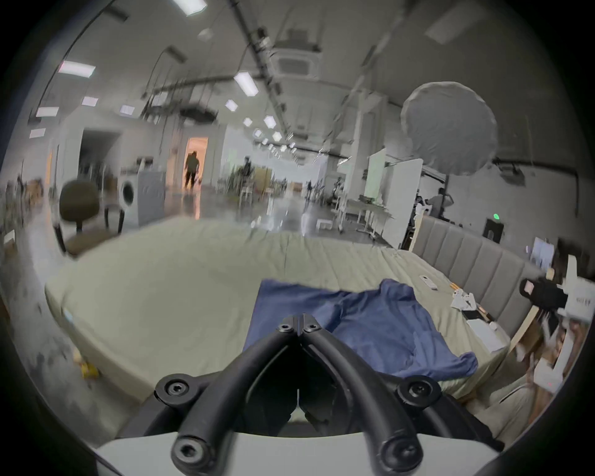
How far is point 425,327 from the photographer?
17.68 inches

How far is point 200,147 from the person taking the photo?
19.709 feet

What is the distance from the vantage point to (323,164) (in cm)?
732.1

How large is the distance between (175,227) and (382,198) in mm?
4275

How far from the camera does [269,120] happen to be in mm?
6500

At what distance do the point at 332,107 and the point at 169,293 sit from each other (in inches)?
331.07

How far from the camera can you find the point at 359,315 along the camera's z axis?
1.647ft

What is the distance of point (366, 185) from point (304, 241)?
4172 mm

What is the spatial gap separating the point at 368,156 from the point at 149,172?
628.5cm

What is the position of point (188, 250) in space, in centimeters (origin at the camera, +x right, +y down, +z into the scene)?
(-49.0, 5.2, 69.7)

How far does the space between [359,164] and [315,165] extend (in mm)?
2327

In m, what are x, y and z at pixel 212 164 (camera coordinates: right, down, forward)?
(-3.499, -3.047, 6.260)

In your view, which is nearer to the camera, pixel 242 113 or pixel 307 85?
pixel 307 85

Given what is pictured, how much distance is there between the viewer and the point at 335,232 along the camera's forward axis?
144.25 inches

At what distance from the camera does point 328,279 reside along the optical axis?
70.3 centimetres

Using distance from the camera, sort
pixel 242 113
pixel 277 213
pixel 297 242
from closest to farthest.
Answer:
pixel 297 242
pixel 277 213
pixel 242 113

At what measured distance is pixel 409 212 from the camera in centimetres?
268.2

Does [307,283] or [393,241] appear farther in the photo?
[393,241]

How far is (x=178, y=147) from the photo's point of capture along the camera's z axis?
580.8 centimetres

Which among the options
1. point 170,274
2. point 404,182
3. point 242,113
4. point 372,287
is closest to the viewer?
point 170,274

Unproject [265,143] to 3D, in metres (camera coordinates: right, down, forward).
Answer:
(-1.457, -4.218, 7.058)

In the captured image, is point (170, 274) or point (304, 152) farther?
point (304, 152)

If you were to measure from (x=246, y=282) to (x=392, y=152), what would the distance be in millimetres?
7101
